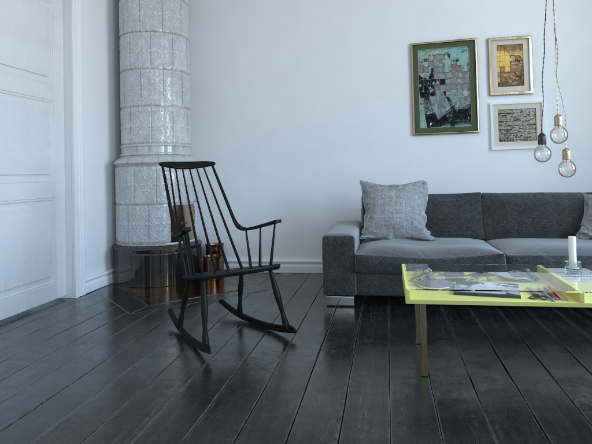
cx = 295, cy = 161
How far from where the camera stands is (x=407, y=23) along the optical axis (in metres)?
4.52

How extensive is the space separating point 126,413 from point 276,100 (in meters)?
3.19

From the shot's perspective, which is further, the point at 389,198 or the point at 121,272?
the point at 121,272

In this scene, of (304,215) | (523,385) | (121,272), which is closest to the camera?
(523,385)

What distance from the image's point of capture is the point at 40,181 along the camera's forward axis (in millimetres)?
3617

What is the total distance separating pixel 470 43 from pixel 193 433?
3.78 m

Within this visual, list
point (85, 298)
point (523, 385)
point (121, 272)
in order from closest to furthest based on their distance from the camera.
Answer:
point (523, 385) → point (85, 298) → point (121, 272)

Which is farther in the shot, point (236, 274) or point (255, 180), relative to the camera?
point (255, 180)

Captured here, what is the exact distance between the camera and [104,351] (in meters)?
2.66

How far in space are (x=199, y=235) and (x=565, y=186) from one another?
326 centimetres

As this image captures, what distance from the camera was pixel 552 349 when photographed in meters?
2.53

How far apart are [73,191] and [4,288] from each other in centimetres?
87

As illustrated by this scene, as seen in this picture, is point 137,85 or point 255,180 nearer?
point 137,85

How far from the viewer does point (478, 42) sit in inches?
174

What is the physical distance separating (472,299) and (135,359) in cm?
164

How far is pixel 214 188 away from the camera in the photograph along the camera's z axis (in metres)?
4.80

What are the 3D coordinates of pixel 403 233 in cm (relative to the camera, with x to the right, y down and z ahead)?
(80, 54, 379)

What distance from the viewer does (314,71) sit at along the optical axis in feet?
15.3

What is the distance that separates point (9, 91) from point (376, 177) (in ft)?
9.59

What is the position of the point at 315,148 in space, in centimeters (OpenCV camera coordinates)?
(18, -11, 464)

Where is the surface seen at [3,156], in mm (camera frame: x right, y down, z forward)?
(-1882, -28, 3272)

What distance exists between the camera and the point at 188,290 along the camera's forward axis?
2.91m

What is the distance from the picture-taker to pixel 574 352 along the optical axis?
2.48 meters
